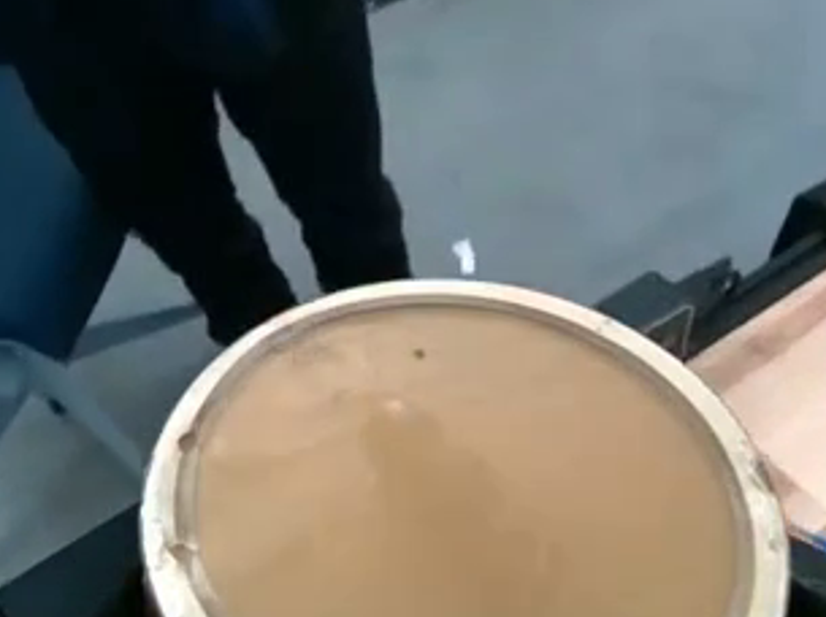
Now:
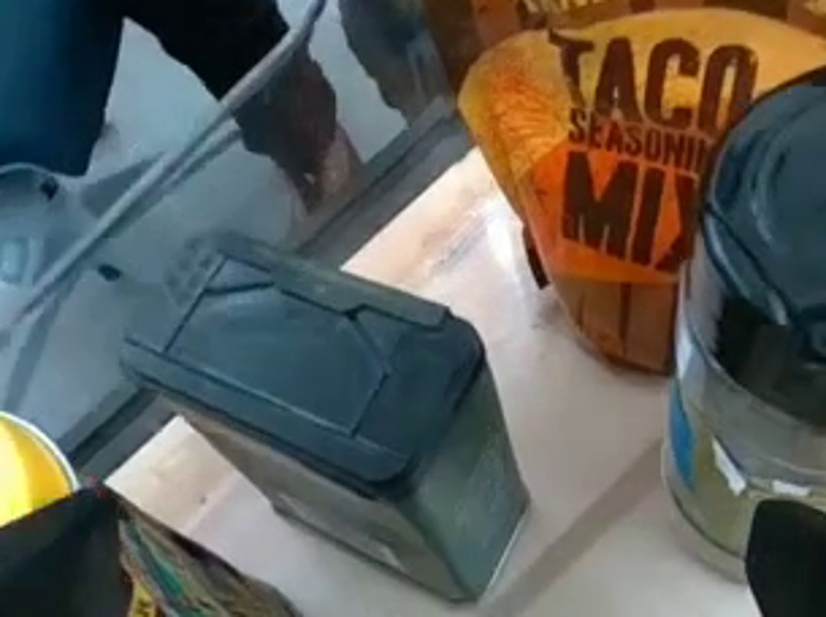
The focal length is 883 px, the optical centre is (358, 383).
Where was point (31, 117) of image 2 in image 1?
[29, 305]
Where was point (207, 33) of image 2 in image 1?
[198, 250]
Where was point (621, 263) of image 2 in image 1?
out of view
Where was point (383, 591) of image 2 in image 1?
out of view
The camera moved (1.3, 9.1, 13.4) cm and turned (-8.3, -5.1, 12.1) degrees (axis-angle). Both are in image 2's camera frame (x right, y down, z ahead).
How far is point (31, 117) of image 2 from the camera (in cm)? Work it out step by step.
In image 1: (29, 305)
Lens distortion: small
Without the rotation = (29, 305) rotated by (8.3, 5.1, -12.1) degrees = (88, 241)
Parallax in y = 241 − 117 = 124 px
Pixels from centre = 241 − 383 = -142 px
Depth = (focal length × move down − pixels from centre × move ahead) / parallax = (883 × 9.1 − (-142) × 13.4) / 124 = (8035.3 − (-1902.8)) / 124 = 9938.1 / 124 = 80.1 cm
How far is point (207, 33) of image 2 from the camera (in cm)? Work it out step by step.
In image 1: (198, 250)
Lens distortion: small
Without the rotation = (198, 250) rotated by (8.3, 5.1, -12.1) degrees = (236, 148)
Parallax in y = 148 − 33 = 115 px
Pixels from centre = 148 − 383 = -235 px
Depth = (focal length × move down − pixels from centre × move ahead) / parallax = (883 × 9.1 − (-235) × 13.4) / 115 = (8035.3 − (-3149)) / 115 = 11184.3 / 115 = 97.3 cm
